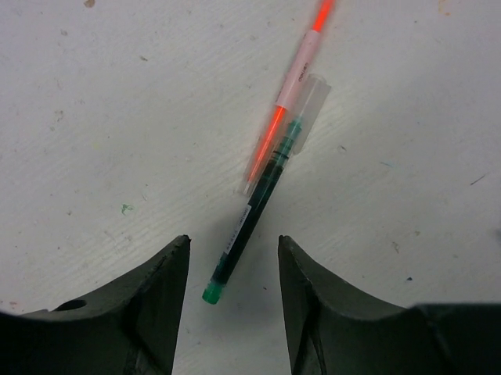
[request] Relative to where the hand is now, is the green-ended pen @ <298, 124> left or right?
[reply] right
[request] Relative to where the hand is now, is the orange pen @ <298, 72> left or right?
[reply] right
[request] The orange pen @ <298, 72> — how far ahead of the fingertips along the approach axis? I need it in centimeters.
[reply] 8.5
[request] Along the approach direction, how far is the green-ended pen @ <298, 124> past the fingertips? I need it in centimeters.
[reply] 6.0
